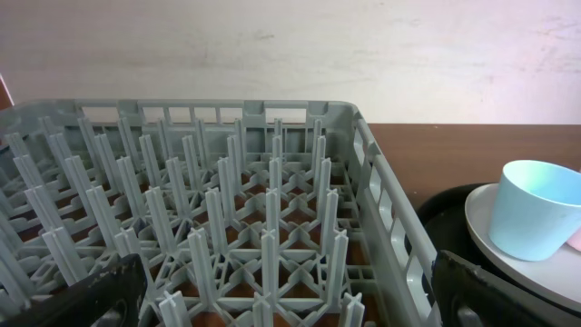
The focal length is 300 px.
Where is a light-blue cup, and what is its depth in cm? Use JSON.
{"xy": [536, 222], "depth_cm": 27.2}
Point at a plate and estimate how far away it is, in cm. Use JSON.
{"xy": [549, 276], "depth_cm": 29.0}
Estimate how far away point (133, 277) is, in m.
0.09
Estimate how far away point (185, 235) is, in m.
0.32
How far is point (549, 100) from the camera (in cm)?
61.2
